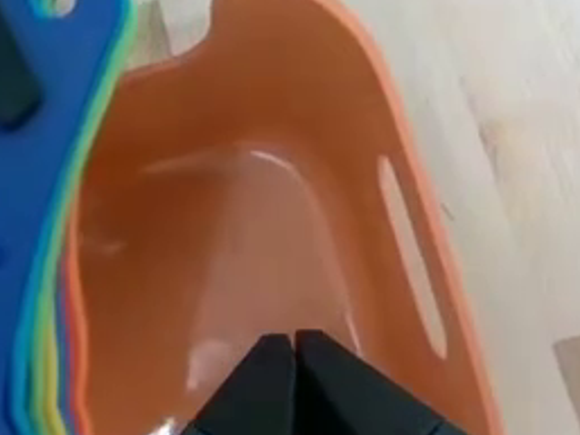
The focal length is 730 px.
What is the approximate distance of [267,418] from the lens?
7.5cm

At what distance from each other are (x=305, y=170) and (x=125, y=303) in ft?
0.23

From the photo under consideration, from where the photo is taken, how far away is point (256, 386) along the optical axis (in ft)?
0.28

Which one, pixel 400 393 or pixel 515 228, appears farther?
pixel 515 228

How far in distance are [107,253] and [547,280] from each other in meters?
0.14

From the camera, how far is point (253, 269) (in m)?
0.23

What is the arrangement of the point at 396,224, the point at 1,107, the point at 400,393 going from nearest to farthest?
the point at 400,393 → the point at 1,107 → the point at 396,224

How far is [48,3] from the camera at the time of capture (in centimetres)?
15.0

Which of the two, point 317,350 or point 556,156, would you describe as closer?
point 317,350

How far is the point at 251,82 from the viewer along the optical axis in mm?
214

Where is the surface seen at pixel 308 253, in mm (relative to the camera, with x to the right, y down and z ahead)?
(5, 11, 231)

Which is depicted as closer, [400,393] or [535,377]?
[400,393]

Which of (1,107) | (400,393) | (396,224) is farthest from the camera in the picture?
(396,224)

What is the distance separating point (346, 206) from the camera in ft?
0.75

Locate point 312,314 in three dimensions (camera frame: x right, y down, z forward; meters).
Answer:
(0.006, 0.030, 0.229)

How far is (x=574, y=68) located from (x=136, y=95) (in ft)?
0.46

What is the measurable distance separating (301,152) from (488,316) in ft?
0.25

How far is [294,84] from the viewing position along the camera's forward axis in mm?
210

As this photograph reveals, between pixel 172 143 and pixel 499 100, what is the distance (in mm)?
106

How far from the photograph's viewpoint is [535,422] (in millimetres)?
221

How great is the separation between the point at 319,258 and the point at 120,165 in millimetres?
69

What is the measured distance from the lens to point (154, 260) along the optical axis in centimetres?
23.0

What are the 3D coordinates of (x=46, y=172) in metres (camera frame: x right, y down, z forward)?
(-0.047, -0.009, 0.136)
